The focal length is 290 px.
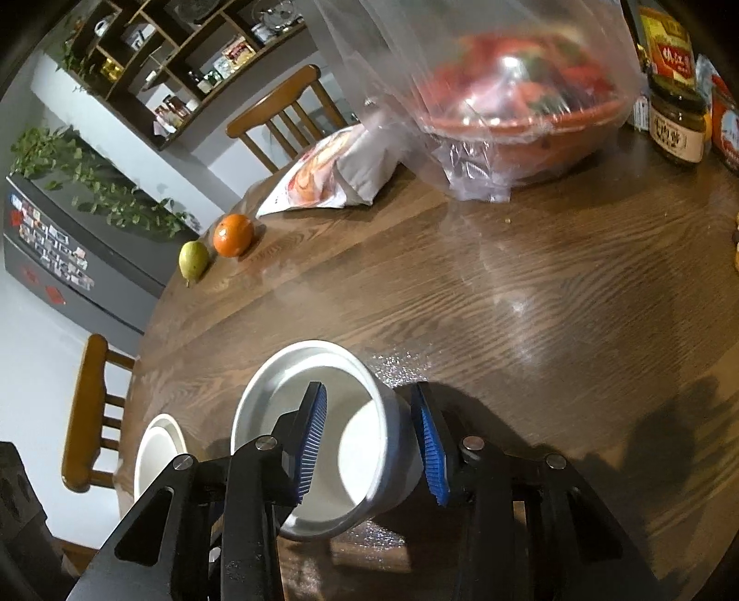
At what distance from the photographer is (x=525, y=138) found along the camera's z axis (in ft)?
0.392

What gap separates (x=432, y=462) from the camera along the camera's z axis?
0.267ft

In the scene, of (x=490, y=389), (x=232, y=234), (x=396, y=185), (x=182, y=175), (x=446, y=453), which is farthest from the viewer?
(x=182, y=175)

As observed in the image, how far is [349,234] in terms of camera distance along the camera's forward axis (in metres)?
0.251

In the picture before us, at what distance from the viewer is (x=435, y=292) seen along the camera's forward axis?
0.176m

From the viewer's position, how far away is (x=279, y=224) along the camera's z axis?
0.343 metres

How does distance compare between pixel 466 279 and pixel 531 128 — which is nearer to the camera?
pixel 531 128

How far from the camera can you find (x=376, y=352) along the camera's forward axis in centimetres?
17.8

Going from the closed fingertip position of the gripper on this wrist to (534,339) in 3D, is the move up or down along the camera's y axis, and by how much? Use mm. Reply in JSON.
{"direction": "up", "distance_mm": 24}

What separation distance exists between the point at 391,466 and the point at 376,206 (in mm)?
224

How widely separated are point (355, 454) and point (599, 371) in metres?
0.135

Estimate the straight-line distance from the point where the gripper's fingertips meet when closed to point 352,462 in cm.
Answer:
4.6

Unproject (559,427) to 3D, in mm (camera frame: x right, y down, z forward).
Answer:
(90, 52, 104)

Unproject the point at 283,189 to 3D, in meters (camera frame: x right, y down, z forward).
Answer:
(-0.107, -0.161, 0.327)

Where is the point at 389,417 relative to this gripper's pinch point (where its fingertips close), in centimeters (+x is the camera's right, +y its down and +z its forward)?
(0.6, -0.1, -3.5)

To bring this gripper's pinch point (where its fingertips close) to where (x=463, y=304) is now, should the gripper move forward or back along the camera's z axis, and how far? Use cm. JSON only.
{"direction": "forward", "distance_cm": 3.2}

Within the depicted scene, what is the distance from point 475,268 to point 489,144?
0.079 m

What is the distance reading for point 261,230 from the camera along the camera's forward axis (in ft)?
1.204

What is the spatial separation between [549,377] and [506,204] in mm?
126

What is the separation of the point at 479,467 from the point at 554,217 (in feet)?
0.543

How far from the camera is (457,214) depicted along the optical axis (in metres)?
0.196

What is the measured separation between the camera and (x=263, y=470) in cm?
6.5

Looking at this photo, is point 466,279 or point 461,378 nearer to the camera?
point 461,378

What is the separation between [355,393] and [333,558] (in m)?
0.106

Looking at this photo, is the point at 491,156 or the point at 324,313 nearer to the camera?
the point at 491,156

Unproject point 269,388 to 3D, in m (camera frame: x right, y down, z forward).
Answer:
(-0.048, 0.036, 0.132)

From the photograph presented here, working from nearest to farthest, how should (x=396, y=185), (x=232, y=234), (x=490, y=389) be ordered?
(x=490, y=389) < (x=396, y=185) < (x=232, y=234)
